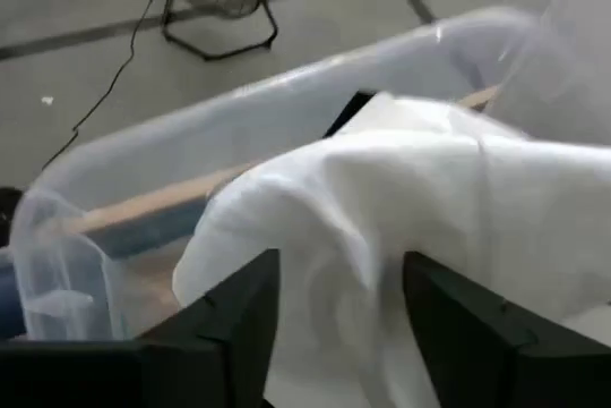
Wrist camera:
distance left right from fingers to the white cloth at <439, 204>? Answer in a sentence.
The sideways correction needed to align the end effector with the white cloth at <439, 204> is 2.5 cm to the right.
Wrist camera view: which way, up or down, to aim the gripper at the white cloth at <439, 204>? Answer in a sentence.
Aiming the end effector at the white cloth at <439, 204> requires, in the camera image, a move up.
